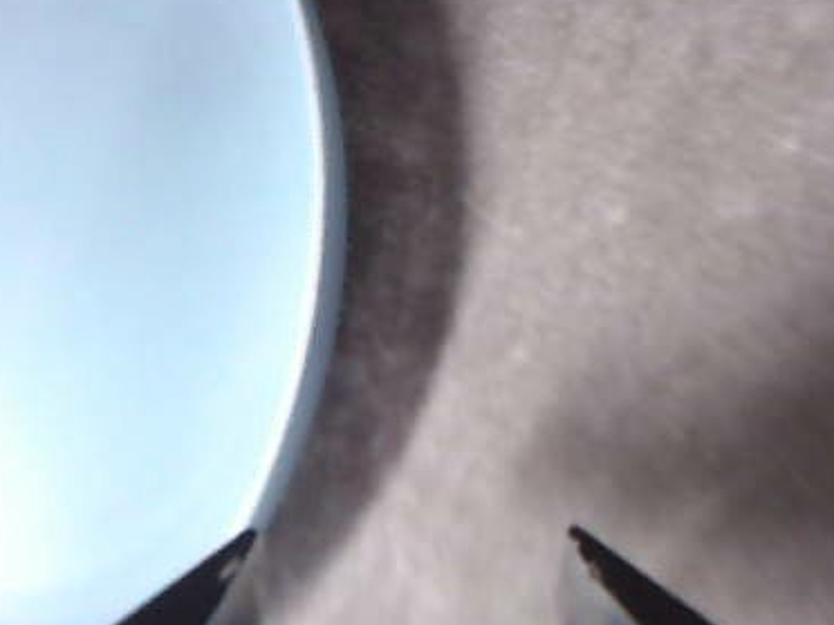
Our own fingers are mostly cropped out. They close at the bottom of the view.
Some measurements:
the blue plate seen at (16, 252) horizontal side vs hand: Left.
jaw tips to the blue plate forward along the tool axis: 0.117 m.
